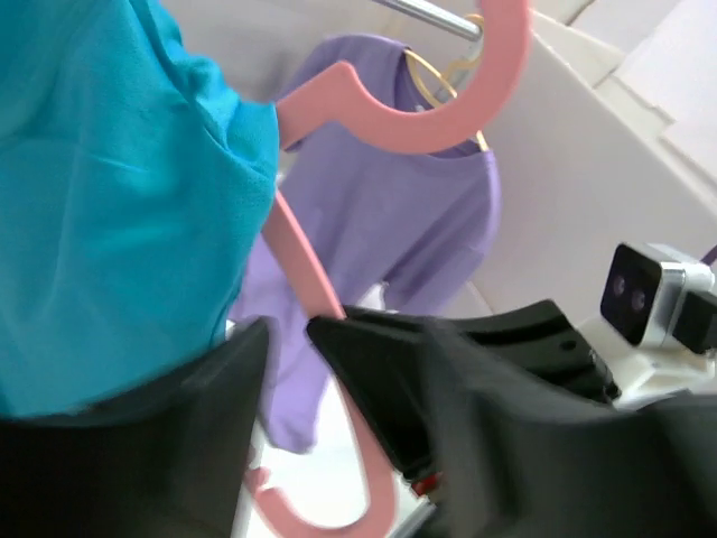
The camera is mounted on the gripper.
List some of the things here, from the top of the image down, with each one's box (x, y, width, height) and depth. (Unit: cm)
yellow hanger: [404, 15, 84, 136]; 63.2 cm
purple shirt: [230, 35, 270, 418]; 68.2 cm

